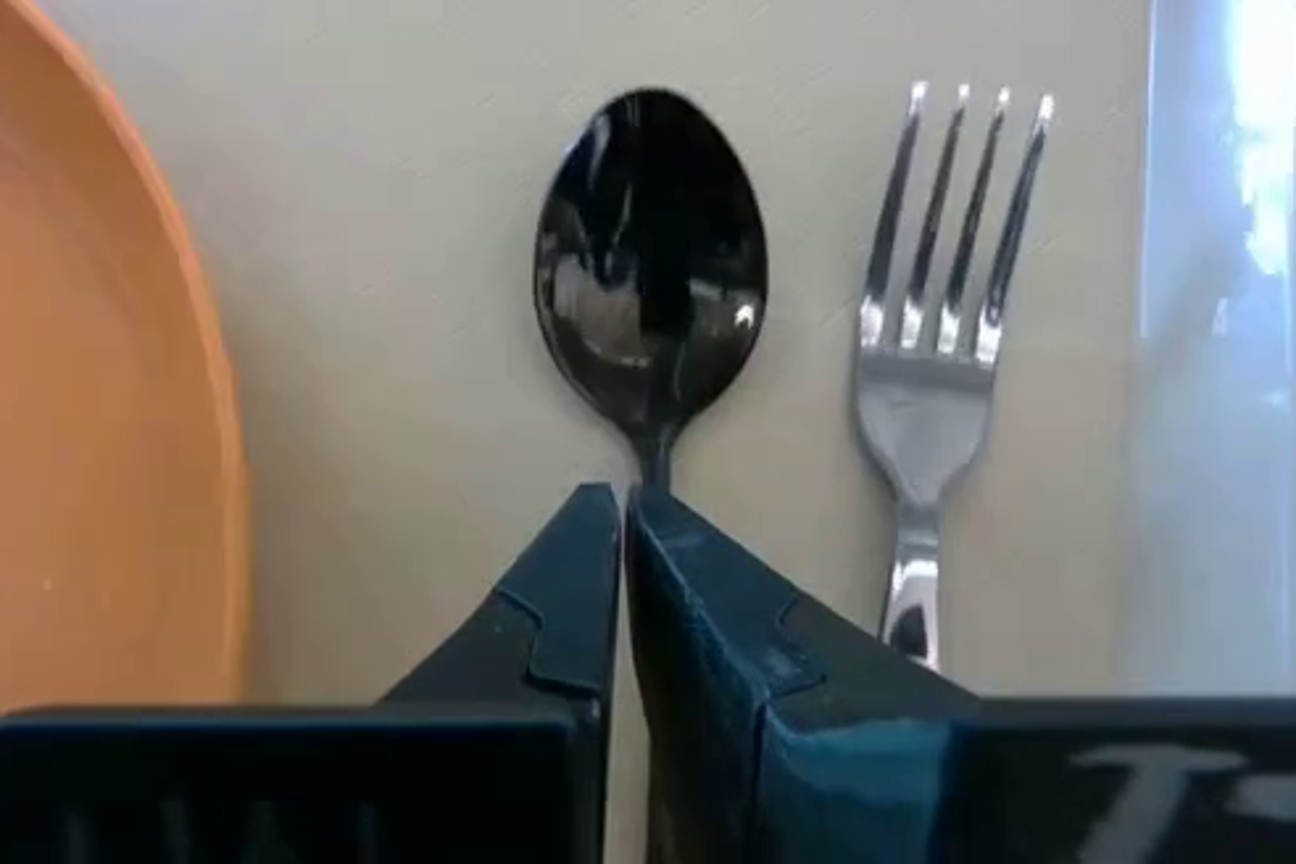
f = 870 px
[INFO] distance between the dark spoon near (651, 248) and the fork near (944, 312): 2 inches
